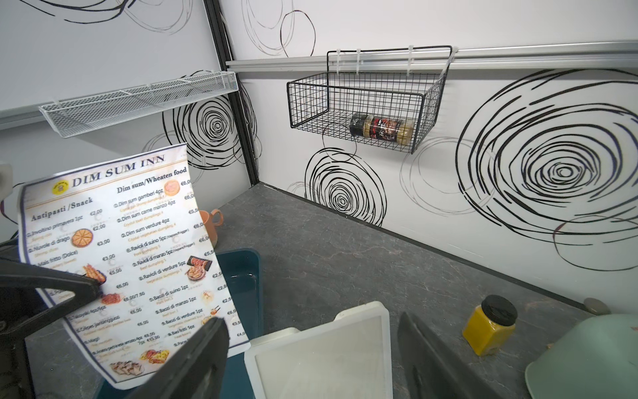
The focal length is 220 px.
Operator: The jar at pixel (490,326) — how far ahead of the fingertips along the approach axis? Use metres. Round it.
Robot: 0.17 m
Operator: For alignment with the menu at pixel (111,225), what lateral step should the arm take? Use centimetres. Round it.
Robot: left: 17 cm
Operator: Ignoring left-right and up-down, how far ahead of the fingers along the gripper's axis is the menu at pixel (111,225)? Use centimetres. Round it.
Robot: 9 cm
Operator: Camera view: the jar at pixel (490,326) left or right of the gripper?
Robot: right
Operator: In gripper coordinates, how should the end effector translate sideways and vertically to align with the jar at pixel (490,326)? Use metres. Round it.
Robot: right: 0.28 m; down: 0.24 m
